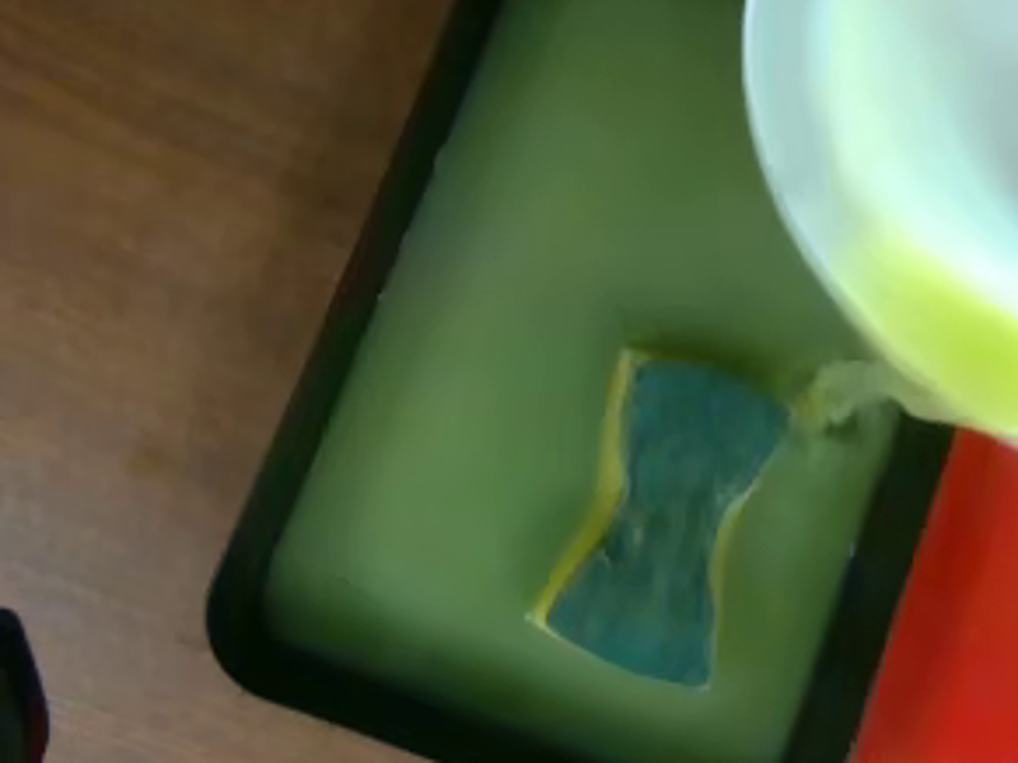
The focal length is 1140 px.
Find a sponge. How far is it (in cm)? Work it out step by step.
Position in the image: (694, 425)
Endpoints: (615, 663), (715, 368)
Size in pixels = sqrt((715 - 615)**2 + (663 - 368)**2) = 311 px
Real size ~ 9.6 cm
Depth = focal length * real size / size in pixels = 1140 * 9.6 / 311 = 35.2 cm
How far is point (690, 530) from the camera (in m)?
0.356
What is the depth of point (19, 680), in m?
0.093
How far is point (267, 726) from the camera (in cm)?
34.9
